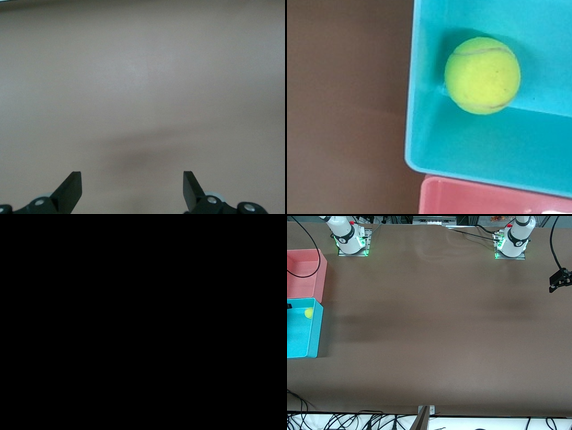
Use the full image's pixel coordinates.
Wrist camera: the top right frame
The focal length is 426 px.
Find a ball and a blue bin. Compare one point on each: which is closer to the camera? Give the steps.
Ball: at (482, 75), depth ≈ 34.3 cm
Blue bin: at (418, 23), depth ≈ 28.1 cm
Depths: 28.1 < 34.3
Answer: blue bin
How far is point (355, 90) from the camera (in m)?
0.44
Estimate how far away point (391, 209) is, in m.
0.54
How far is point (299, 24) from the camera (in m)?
0.41
